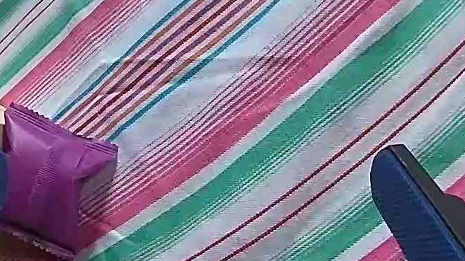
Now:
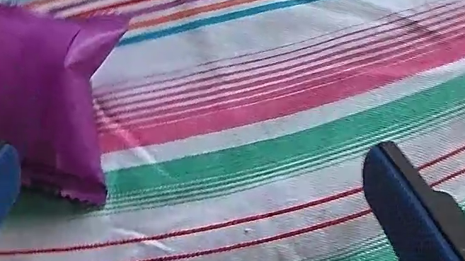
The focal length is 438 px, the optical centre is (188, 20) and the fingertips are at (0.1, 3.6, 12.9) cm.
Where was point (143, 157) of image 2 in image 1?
[116, 236]
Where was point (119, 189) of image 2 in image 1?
out of view
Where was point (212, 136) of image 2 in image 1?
[152, 207]
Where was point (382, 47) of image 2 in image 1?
[251, 91]
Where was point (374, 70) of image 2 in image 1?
[250, 112]
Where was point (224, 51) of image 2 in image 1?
[141, 142]
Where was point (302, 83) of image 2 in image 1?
[199, 145]
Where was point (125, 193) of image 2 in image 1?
out of view
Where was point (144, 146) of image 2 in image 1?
[115, 229]
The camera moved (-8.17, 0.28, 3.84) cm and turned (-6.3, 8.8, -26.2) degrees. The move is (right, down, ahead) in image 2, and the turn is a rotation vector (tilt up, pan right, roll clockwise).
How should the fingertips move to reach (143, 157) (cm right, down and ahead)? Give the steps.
In image 1: (116, 236)
Lens distortion: too large to triangulate
Depth by eye ≈ 14.2 cm
Right of the camera ≈ -1.5 cm
Down from the camera ≈ 4.6 cm
From the fingertips = (right, down, depth) - fingertips = (-1.5, 4.6, 14.2) - (0.1, 3.6, 12.9) = (-1.6, 1.0, 1.3) cm
Is that point where the fingertips would close? maybe
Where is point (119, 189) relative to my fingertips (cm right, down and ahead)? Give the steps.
In image 1: out of view, so can't triangulate
Depth by eye ≈ 13.8 cm
Right of the camera ≈ -2.3 cm
Down from the camera ≈ 5.7 cm
From the fingertips = (right, down, depth) - fingertips = (-2.3, 5.7, 13.8) - (0.1, 3.6, 12.9) = (-2.4, 2.1, 0.9) cm
Is that point where the fingertips would close? no
